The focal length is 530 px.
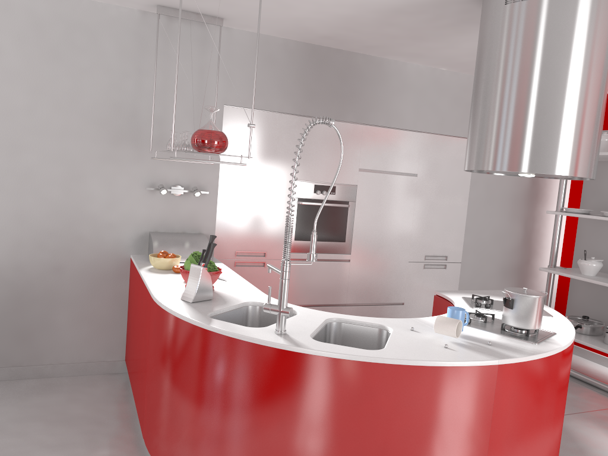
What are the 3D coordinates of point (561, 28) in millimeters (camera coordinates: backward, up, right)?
(-2416, 914, 1184)

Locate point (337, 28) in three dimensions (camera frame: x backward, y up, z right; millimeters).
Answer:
(-3693, 1401, 235)

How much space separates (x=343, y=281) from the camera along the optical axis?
4.54 metres

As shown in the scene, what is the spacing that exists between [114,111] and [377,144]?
2.13m

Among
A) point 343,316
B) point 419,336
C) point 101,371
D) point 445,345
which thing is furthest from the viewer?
point 101,371

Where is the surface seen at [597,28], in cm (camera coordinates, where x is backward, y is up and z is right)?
(-243, 92, 135)

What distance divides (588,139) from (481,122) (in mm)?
490

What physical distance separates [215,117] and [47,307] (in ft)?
5.78

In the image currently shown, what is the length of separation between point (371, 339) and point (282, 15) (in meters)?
2.24

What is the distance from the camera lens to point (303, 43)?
13.6 ft

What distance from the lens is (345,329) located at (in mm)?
2539

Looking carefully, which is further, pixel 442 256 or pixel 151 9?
pixel 442 256

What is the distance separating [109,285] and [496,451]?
277cm

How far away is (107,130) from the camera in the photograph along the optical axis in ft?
12.0

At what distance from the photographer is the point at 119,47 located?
11.9 feet

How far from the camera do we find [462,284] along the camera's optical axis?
506 centimetres

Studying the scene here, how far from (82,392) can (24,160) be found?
159 cm

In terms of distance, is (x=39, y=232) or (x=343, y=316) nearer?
(x=343, y=316)

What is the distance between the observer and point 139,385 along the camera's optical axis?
303 centimetres

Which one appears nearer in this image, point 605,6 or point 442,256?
point 605,6

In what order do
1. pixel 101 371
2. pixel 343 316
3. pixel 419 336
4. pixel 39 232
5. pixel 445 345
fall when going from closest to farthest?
1. pixel 445 345
2. pixel 419 336
3. pixel 343 316
4. pixel 39 232
5. pixel 101 371

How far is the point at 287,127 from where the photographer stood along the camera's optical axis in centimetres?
418

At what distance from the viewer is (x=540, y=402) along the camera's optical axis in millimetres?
2287
